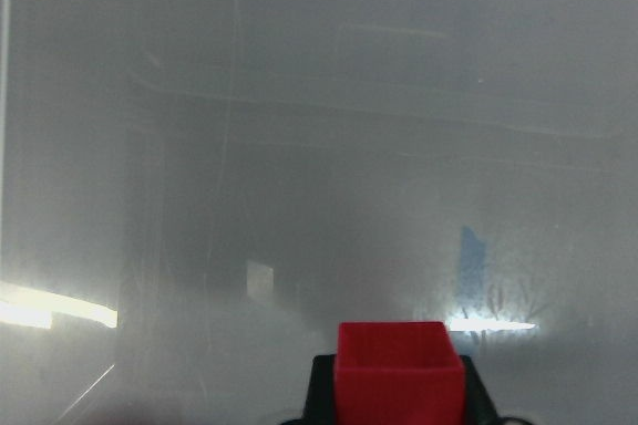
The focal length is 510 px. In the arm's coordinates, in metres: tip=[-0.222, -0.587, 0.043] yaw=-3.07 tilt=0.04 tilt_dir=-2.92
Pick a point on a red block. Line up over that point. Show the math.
Red block: pixel (400, 372)
Going straight down, the gripper lands at: (396, 381)
Gap right in the picture ≈ -0.003 m
Gap up in the picture ≈ 0.018 m
Picture right, in the arm's axes = (cos(yaw), sin(yaw)) = (cos(-3.07), sin(-3.07)) = (-0.997, -0.072)
Picture up, in the arm's axes = (-sin(yaw), cos(yaw)) = (0.072, -0.997)
Move = gap right * picture right + gap up * picture up = -0.003 * (-0.997, -0.072) + 0.018 * (0.072, -0.997) = (0.004, -0.018) m
Target = tip + move = (-0.222, -0.587) + (0.004, -0.018) = (-0.218, -0.605) m
Distance to move = sqrt(0.004^2 + (-0.018)^2) = 0.018 m
Lined up before the move (within 0.02 m)? 0.018 < 0.02, so yes
